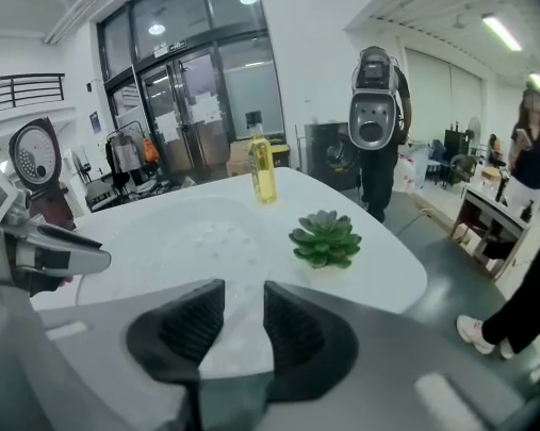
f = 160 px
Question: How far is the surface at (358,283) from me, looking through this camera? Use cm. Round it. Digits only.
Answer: 18

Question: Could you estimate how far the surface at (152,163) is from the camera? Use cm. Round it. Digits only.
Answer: 247

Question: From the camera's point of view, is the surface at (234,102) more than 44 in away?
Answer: Yes

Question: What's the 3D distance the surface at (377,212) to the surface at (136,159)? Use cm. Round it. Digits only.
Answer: 388

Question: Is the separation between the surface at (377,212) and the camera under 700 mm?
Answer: No

